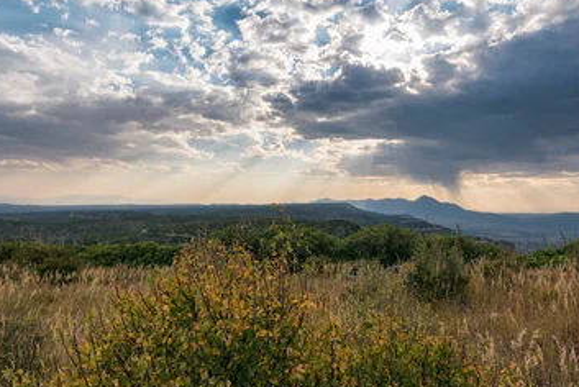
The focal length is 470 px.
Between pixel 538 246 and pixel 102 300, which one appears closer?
pixel 102 300

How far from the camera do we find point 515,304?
9.65 metres

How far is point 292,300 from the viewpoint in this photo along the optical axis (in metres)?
3.97

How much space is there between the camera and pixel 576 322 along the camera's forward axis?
768 cm

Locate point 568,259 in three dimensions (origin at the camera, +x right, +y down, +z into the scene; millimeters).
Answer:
(8934, 2161, 14140)

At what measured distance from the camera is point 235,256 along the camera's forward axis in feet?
15.7

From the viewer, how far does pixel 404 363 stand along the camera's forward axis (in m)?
4.02

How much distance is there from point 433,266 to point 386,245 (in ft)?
25.8

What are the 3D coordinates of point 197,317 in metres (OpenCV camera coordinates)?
(-0.72, 1.01, 4.00)

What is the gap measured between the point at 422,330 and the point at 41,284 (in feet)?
50.1

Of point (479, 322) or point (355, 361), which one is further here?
point (479, 322)

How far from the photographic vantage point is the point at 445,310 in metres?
10.1

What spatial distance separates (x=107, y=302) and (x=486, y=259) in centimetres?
1126

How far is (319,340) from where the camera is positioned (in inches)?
154

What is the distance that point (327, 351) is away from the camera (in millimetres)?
3807

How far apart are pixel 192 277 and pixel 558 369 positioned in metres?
4.89

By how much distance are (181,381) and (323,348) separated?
1.10m

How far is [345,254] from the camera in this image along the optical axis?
66.7 feet

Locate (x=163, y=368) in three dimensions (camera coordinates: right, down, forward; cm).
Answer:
(-89, 126, 359)

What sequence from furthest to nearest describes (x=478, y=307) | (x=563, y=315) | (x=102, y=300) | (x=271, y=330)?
(x=102, y=300) > (x=478, y=307) > (x=563, y=315) > (x=271, y=330)

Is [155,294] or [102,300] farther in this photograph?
[102,300]

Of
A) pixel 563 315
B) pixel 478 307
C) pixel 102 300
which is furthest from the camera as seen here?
pixel 102 300

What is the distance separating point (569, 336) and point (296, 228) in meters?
4.81
